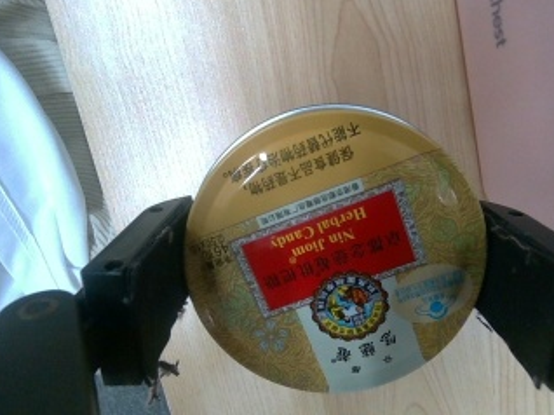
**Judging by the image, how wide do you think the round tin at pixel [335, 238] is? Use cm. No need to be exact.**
6 cm

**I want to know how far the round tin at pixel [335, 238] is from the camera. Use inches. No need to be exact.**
3 in

